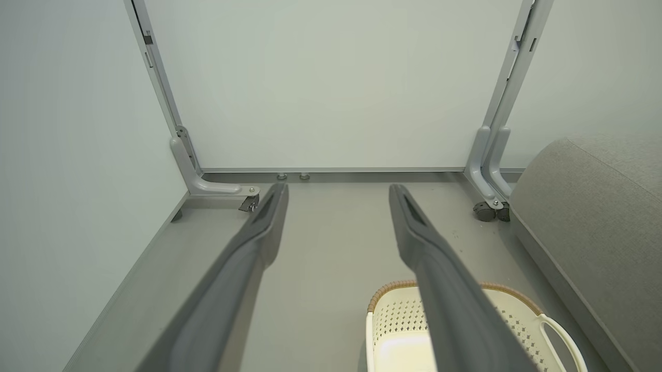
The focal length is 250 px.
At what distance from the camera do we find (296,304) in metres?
0.582

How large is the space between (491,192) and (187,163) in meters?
0.926

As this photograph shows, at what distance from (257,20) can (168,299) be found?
71.7 centimetres

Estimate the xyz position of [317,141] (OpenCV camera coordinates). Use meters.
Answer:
(-0.044, -0.118, 0.835)

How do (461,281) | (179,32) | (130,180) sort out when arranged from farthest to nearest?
(179,32) > (130,180) > (461,281)

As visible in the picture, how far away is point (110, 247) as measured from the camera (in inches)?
19.37

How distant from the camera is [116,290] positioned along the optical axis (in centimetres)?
50.1

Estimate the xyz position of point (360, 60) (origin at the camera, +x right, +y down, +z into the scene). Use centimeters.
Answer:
(7.9, -32.4, 69.5)

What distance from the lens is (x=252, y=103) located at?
756 millimetres

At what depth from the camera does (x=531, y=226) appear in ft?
1.945

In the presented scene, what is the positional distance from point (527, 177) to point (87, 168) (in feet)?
3.104

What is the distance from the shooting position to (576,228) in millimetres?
478

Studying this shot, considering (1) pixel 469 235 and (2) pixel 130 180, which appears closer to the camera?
(2) pixel 130 180

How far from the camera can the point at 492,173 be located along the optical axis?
86.0cm

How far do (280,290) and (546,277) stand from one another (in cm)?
62.5

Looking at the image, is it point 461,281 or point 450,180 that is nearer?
point 461,281

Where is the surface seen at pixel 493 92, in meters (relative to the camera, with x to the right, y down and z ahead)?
(0.488, -0.256, 0.754)

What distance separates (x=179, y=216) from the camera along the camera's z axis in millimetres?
798

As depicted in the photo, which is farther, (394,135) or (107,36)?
(394,135)

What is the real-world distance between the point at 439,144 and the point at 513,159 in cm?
28.4

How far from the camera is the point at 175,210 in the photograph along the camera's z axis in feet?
2.337

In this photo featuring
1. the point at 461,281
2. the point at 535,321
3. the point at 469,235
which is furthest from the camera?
the point at 469,235

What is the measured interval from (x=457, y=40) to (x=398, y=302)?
671 millimetres
